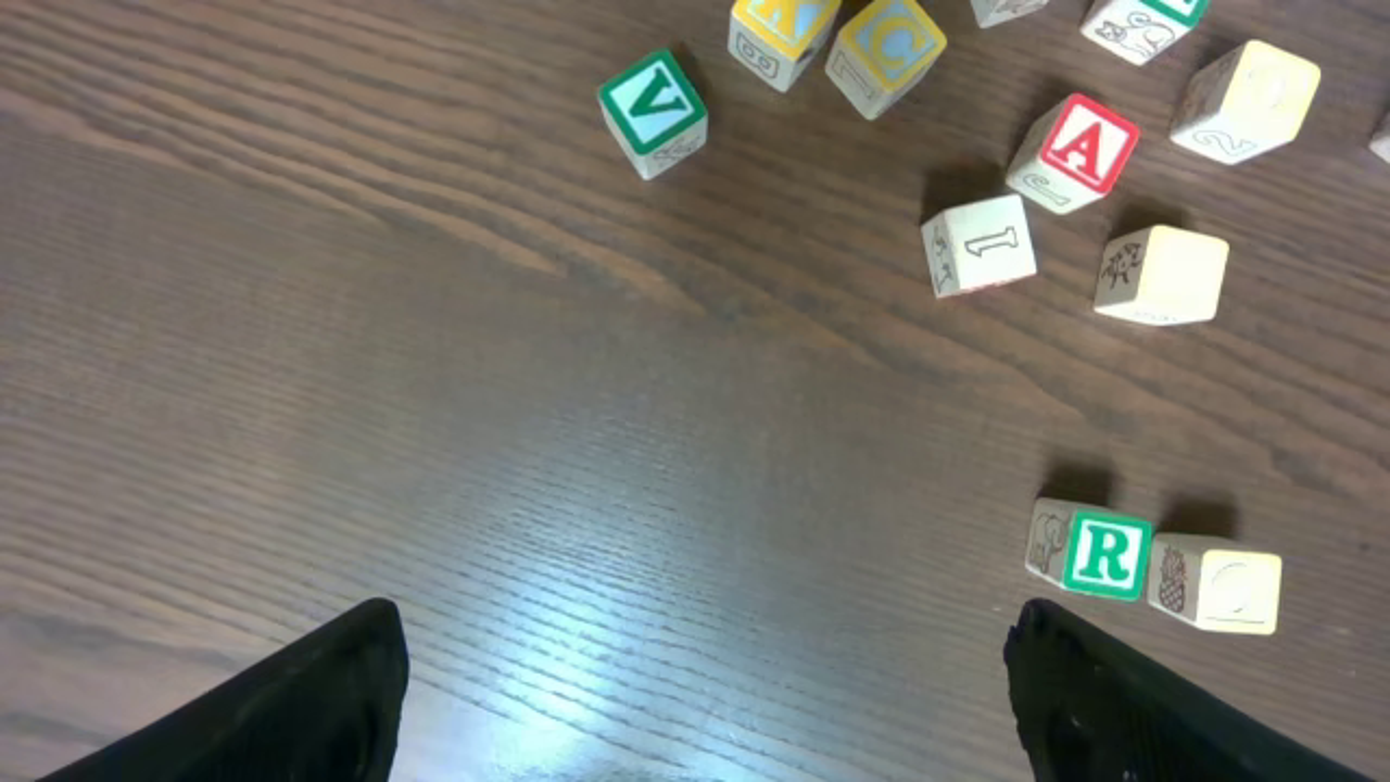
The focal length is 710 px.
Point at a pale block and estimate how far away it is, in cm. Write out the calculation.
Location: (978, 237)
Edge pixels: (969, 204), (987, 285)
Size in pixels = √((987 − 969)² + (285 − 204)²) = 83 px
Physical size ≈ 3.0 cm
Distance = focal length × physical size ÷ size in pixels = 710 × 3.0 ÷ 83 = 25.7 cm
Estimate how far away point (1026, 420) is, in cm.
28.7
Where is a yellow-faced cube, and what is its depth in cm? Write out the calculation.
Location: (1165, 261)
Edge pixels: (1151, 325), (1170, 229)
Size in pixels = √((1170 − 1151)² + (325 − 229)²) = 98 px
Physical size ≈ 3.6 cm
Distance = focal length × physical size ÷ size in pixels = 710 × 3.6 ÷ 98 = 26.1 cm
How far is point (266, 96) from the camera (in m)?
0.283
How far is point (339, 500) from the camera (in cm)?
28.5
